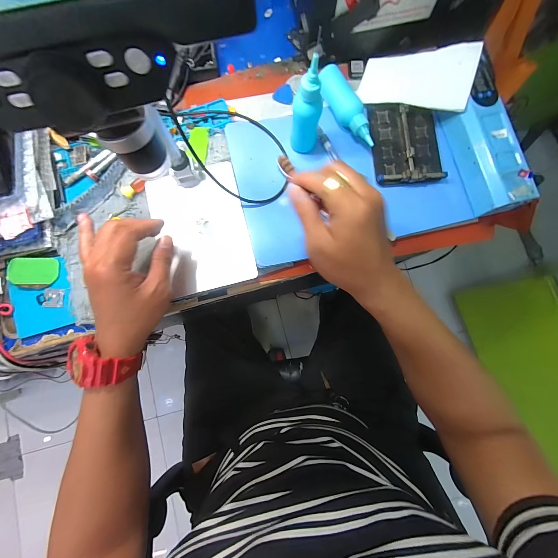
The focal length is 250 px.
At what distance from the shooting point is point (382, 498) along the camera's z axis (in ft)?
0.867

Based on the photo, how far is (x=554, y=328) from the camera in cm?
72.9

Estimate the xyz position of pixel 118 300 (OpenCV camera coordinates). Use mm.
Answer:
(-157, 21, 249)

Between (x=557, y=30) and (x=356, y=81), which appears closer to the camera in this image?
(x=356, y=81)

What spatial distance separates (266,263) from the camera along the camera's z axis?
1.081ft

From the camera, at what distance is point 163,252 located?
0.923 ft

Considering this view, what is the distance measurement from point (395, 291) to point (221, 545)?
0.294 m

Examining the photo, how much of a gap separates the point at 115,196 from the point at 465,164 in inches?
18.85

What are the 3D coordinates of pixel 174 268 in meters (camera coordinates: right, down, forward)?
(-0.136, -0.014, 0.328)

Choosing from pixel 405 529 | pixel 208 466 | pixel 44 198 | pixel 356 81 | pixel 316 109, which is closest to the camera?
pixel 405 529

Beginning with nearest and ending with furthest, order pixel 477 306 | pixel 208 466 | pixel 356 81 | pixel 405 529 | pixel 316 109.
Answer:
1. pixel 405 529
2. pixel 316 109
3. pixel 356 81
4. pixel 208 466
5. pixel 477 306

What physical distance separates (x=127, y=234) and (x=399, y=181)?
13.18 inches

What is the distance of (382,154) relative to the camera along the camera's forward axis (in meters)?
0.350

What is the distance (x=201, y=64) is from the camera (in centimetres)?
37.4

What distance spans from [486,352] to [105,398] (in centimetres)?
125.1

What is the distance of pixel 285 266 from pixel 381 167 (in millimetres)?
193

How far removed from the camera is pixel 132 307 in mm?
255

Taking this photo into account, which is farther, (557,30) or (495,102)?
(557,30)

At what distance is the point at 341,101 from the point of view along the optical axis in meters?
0.342

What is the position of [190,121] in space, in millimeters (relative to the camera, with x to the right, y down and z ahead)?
(-128, -227, 365)

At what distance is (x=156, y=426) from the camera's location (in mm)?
1055

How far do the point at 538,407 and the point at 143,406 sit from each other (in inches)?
56.58

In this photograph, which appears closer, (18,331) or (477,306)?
(18,331)
